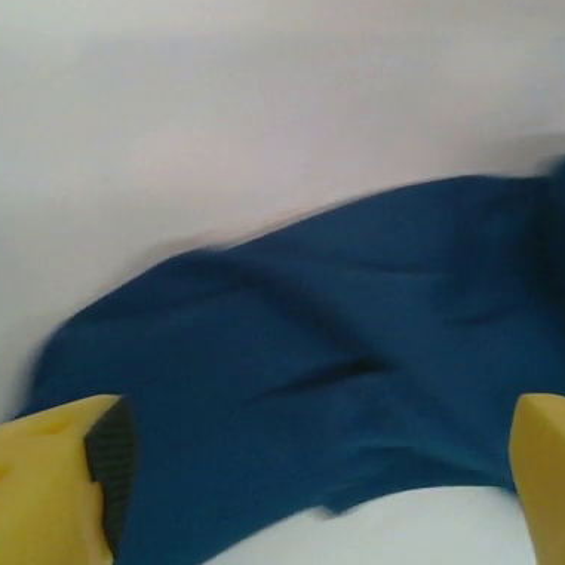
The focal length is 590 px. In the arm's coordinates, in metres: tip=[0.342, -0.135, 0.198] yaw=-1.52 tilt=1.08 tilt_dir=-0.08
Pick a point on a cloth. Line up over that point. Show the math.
Cloth: at (338, 361)
Where the gripper would land: (220, 539)
Offset right in the image ≈ 0.046 m
Offset up in the image ≈ 0.070 m
Image right, in the arm's axes = (cos(yaw), sin(yaw)) = (cos(-1.52), sin(-1.52)) = (0.051, -0.999)
Image up, in the arm's axes = (-sin(yaw), cos(yaw)) = (0.999, 0.051)
Move = offset right × image right + offset up × image up = 0.046 × (0.051, -0.999) + 0.070 × (0.999, 0.051) = (0.072, -0.042) m
Target = tip + move = (0.342, -0.135) + (0.072, -0.042) = (0.414, -0.177) m
Distance to move = √(0.072² + (-0.042)²) = 0.083 m
Lined up before moving (within 0.02 m)? 0.083 ≥ 0.02, so no
